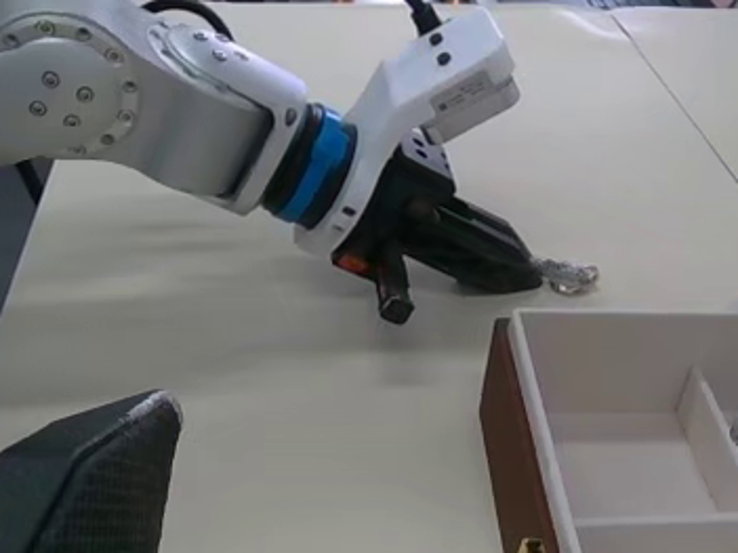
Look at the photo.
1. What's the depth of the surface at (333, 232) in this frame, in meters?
About 0.352 m
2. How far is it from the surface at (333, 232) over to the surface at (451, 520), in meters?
About 0.130 m
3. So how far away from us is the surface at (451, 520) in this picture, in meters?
About 0.295 m
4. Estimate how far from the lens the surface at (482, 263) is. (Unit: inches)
About 15.0 in
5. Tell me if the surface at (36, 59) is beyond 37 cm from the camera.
No
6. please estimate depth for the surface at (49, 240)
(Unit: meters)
About 0.419 m
